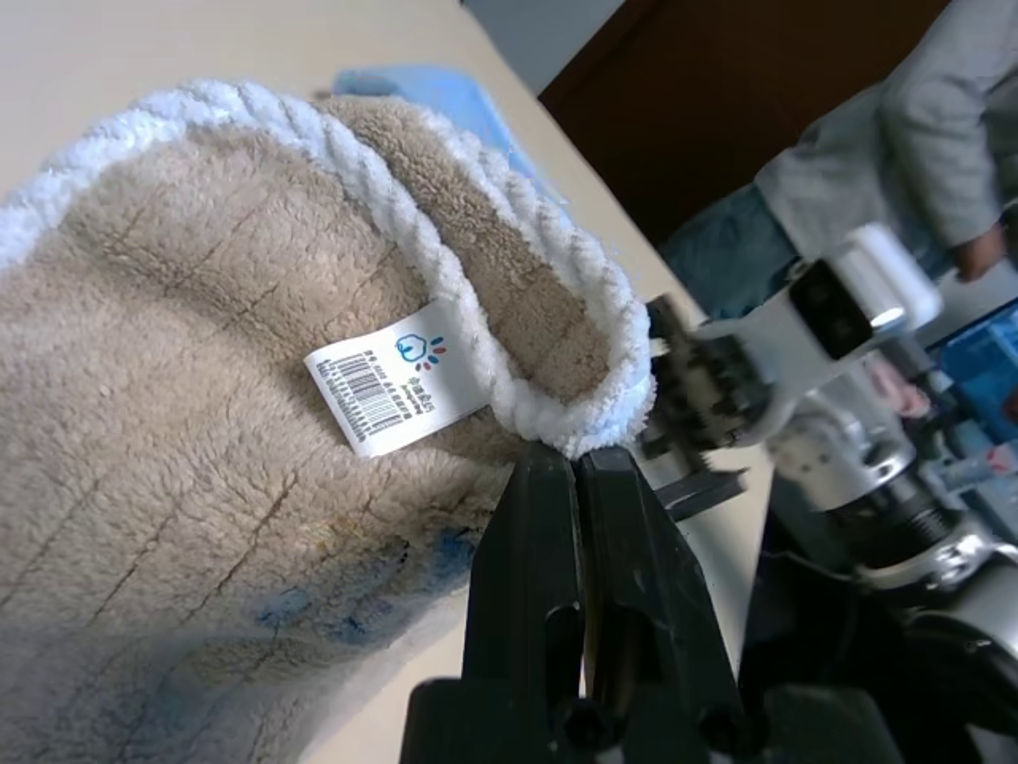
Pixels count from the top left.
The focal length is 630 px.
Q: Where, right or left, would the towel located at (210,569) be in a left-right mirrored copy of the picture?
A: right
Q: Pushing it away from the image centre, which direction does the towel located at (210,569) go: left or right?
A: left
